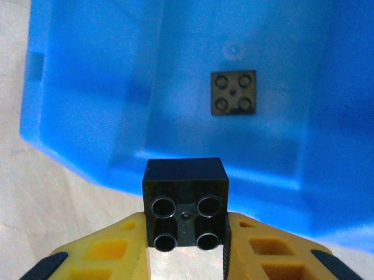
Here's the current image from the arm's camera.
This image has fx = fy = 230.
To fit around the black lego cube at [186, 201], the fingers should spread 3.1 centimetres.
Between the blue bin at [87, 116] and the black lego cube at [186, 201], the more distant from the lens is the blue bin.
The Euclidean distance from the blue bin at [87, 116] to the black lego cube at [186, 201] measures 7.3 centimetres.
